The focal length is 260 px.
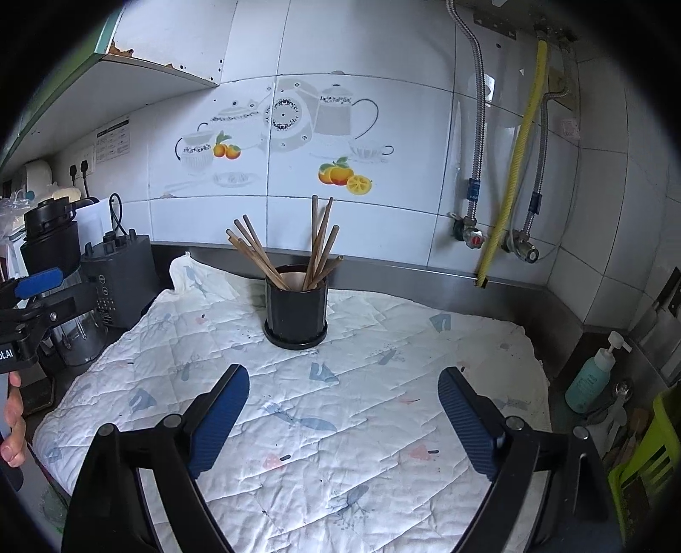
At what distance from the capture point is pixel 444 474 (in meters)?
0.24

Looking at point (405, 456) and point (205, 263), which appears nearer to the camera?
point (405, 456)

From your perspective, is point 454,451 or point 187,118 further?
point 187,118

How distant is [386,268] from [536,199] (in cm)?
33.6

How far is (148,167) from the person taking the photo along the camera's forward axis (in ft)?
1.45

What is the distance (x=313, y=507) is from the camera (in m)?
0.20

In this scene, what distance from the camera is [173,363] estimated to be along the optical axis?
351mm

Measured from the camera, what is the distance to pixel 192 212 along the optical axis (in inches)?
19.52

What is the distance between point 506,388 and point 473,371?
70 millimetres

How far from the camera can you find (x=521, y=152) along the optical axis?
323mm

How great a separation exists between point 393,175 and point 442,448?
0.45 m

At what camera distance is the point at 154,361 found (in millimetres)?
344

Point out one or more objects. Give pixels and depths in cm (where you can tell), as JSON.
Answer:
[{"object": "green basket", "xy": [647, 460]}, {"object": "white quilted cloth", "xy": [298, 426], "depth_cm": 29.8}, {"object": "teal soap pump bottle", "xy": [594, 374]}, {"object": "black round holder", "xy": [297, 311], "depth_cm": 39.7}]

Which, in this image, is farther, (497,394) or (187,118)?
(187,118)

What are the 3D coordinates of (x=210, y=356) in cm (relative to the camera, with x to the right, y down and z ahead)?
(-21.7, 10.3, 38.3)

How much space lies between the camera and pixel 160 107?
37.1 centimetres

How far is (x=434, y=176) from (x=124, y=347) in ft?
2.15

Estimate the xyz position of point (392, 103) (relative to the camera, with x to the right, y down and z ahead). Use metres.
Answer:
(0.089, -0.340, 0.371)
